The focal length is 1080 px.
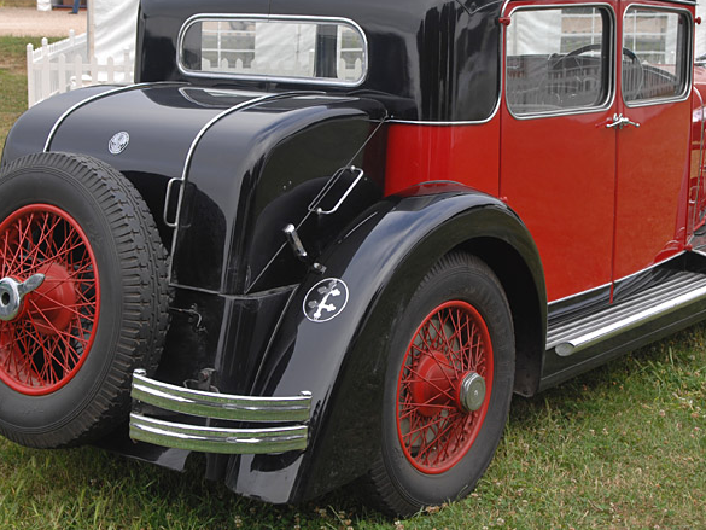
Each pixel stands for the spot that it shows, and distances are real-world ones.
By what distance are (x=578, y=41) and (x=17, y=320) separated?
2.49m

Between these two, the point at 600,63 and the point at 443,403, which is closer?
the point at 443,403

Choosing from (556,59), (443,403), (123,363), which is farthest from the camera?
(556,59)

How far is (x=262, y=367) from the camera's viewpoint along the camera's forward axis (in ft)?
10.8

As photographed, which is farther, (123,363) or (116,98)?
(116,98)

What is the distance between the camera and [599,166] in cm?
445

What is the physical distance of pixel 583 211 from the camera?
14.5ft

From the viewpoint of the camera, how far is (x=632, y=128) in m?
4.63

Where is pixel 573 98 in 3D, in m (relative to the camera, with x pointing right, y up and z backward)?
(0.89, 0.67, -4.34)

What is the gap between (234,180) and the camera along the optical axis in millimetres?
3240

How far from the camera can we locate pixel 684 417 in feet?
14.7

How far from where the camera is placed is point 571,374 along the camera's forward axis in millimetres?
4224

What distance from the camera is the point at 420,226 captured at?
3.42 meters

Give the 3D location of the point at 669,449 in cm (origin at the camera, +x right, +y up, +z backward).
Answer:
(122, -71, -419)

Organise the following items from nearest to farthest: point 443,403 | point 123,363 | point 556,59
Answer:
1. point 123,363
2. point 443,403
3. point 556,59

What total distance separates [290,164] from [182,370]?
71 centimetres

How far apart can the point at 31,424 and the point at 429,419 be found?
129 cm

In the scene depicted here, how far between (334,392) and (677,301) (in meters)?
2.12

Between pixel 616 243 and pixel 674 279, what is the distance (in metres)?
0.60

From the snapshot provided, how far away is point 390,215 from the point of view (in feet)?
11.5

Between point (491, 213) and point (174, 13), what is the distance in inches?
64.6

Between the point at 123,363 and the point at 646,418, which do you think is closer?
the point at 123,363

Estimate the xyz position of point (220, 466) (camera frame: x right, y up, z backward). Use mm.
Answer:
(-396, -601, -3257)
